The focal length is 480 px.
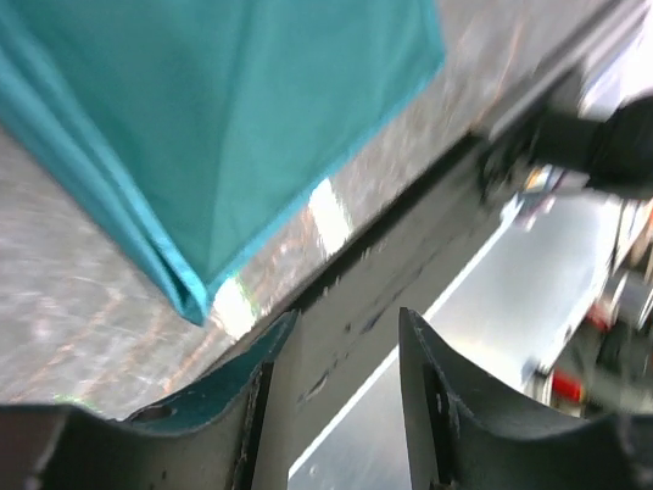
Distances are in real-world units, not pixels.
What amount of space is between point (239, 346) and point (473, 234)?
0.26 metres

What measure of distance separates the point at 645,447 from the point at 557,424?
0.109 ft

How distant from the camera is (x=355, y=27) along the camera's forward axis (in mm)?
272

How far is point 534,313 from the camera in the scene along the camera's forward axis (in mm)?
679

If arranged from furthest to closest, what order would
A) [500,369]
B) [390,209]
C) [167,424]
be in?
1. [500,369]
2. [390,209]
3. [167,424]

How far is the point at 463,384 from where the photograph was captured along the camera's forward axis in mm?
86

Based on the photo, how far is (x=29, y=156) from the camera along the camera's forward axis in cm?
18.4

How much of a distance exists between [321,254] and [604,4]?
1.461ft

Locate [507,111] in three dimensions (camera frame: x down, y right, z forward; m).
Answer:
(-0.121, 0.164, 0.426)

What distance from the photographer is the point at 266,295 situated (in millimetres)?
293

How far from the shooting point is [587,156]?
1.361ft

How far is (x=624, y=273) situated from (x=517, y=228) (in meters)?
0.55

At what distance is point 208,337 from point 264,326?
0.131 feet

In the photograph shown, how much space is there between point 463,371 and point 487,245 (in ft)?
1.37

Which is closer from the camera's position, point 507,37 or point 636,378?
point 507,37

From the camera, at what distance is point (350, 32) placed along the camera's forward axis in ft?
0.89

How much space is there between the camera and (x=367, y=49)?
0.28m

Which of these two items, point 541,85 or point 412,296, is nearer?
point 412,296

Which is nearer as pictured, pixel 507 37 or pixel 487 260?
pixel 507 37

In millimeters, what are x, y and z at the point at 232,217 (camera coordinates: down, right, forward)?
(-14, -49, 256)

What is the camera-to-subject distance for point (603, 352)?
336.1cm

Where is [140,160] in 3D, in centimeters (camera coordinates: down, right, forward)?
(-3.7, -8.1, 21.3)

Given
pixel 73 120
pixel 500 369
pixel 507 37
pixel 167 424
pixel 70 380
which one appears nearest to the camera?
pixel 167 424
